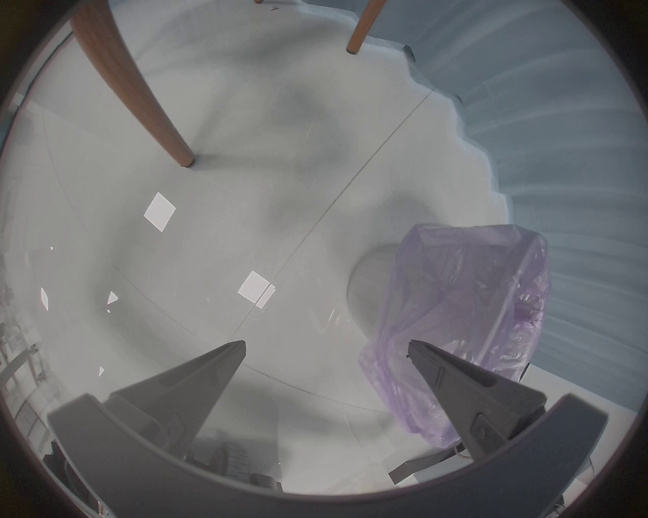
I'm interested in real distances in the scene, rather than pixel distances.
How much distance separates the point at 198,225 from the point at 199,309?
0.453 feet

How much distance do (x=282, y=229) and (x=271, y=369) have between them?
25.9cm

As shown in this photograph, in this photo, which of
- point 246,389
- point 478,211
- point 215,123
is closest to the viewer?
point 215,123

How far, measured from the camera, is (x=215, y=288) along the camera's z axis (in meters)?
0.251

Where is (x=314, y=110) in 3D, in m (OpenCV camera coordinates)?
(-0.015, -0.267, 0.254)

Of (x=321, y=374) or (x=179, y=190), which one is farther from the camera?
(x=321, y=374)

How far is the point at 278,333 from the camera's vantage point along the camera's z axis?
28.8cm

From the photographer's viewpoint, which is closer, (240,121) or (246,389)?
(240,121)

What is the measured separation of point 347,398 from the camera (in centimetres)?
35.1

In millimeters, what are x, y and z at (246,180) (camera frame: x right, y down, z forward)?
(-118, -123, 245)

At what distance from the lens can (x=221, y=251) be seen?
0.248 meters

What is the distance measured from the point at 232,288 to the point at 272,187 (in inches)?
6.79

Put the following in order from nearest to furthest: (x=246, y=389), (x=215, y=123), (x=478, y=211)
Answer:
1. (x=215, y=123)
2. (x=246, y=389)
3. (x=478, y=211)

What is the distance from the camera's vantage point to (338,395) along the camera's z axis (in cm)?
34.2

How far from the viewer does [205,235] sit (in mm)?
238

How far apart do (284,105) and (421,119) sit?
12.43 inches

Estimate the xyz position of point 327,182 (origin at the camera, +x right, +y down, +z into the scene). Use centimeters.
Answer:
(0.7, -12.8, 27.9)

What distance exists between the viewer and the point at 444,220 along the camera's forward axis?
358 mm

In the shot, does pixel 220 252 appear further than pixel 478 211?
No

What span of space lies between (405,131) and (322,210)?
0.870 feet

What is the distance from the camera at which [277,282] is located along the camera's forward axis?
0.278 m

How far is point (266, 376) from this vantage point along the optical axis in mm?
292

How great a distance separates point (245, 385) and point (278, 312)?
0.179 meters
